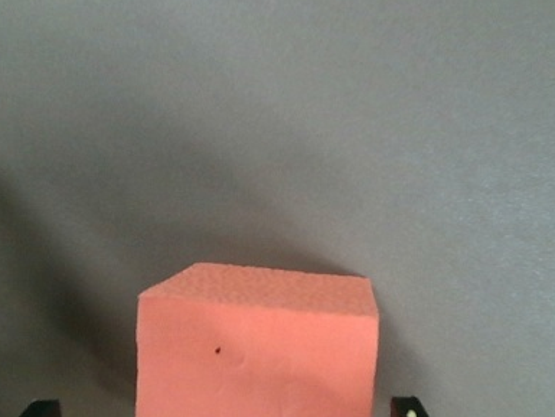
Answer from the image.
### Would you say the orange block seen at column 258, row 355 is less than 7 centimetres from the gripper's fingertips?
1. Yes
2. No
1. Yes

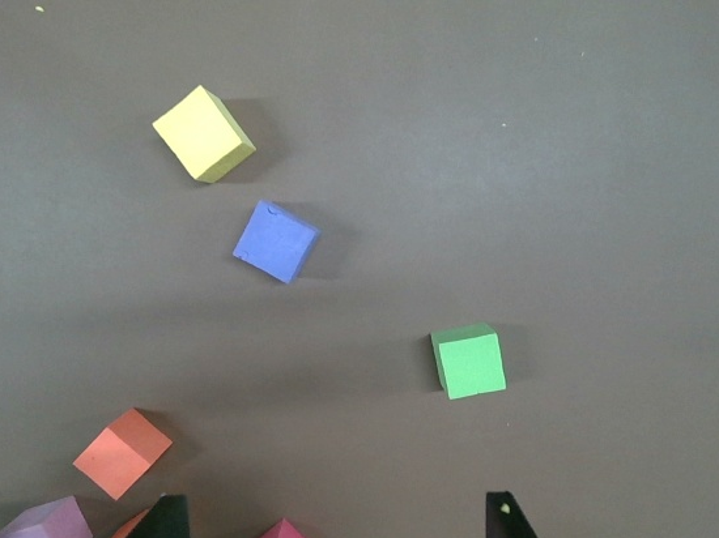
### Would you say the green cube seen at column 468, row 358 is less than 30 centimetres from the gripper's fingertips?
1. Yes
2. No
2. No

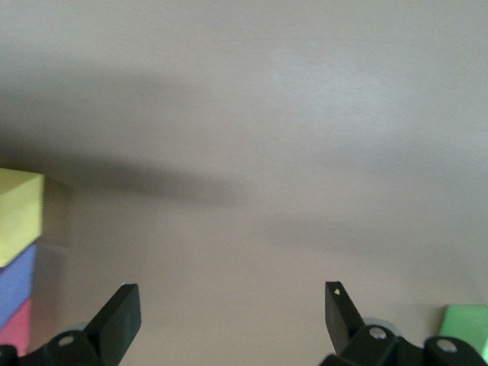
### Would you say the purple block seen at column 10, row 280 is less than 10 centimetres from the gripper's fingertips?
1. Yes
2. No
2. No

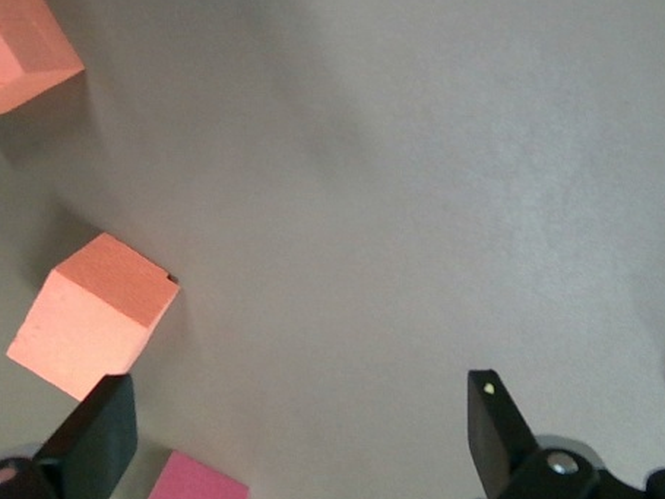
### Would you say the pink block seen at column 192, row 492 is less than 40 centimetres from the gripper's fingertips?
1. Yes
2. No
1. Yes

